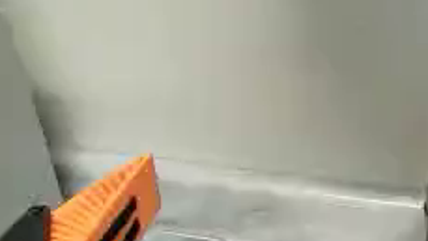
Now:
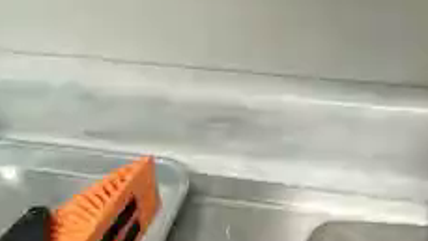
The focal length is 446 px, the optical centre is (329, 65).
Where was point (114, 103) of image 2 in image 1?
[185, 193]
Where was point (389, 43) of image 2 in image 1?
[381, 153]
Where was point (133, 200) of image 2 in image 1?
on the gripper
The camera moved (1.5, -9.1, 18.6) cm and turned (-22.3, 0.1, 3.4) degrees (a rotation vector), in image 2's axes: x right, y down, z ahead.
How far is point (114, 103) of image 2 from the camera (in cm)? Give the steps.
In image 1: (185, 193)
Lens distortion: small
With the camera's turn undone = (185, 193) rotated by (22.3, -0.1, -3.4) degrees = (192, 24)
Shift in y = 24 - 103 = -79 px
Pixels from centre = 24 - 65 = -41 px
Depth = (focal length * move down - pixels from centre * move ahead) / shift = (446 * (-9.1) - (-41) * 18.6) / (-79) = (-4058.6 - (-762.6)) / (-79) = -3296 / (-79) = 41.7 cm
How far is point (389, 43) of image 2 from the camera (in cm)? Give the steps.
In image 1: (381, 153)
Lens distortion: small
With the camera's turn undone = (381, 153) rotated by (22.3, -0.1, -3.4) degrees = (380, -26)
Shift in y = -26 - 43 = -69 px
Pixels from centre = -26 - 65 = -91 px
Depth = (focal length * move down - pixels from centre * move ahead) / shift = (446 * (-9.1) - (-91) * 18.6) / (-69) = (-4058.6 - (-1692.6)) / (-69) = -2366 / (-69) = 34.3 cm
